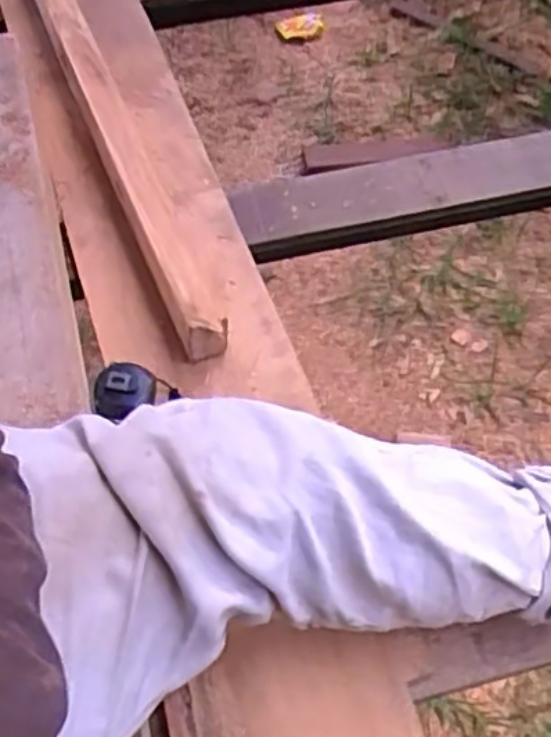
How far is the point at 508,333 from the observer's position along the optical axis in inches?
74.96

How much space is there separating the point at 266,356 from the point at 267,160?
1563mm

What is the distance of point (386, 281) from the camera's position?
2043 mm

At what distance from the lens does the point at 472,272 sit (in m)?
2.008

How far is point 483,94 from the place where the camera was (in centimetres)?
246.2

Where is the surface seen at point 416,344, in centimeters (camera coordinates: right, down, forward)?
(32.0, -5.6, 190.1)

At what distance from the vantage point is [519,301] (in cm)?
195.1

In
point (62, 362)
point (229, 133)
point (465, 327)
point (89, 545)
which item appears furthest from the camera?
point (229, 133)

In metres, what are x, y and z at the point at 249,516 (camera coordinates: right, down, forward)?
(-0.017, 0.095, 0.527)

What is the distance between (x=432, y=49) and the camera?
2.587 m

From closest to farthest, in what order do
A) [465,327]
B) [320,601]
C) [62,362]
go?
[320,601] → [62,362] → [465,327]

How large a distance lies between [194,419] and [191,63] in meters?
2.234

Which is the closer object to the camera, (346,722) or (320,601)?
(320,601)

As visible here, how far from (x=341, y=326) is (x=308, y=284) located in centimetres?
13.4

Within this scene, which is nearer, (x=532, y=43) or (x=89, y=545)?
(x=89, y=545)

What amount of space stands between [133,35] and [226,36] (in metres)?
1.555

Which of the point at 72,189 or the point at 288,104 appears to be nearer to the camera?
the point at 72,189

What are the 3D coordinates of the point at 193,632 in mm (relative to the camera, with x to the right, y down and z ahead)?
(-51, 163, 502)

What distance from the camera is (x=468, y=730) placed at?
144.7cm

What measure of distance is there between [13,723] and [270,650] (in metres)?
0.451

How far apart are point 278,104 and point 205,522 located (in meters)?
2.054

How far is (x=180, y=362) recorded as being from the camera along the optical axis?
2.782 feet

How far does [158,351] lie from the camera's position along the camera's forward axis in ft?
2.789
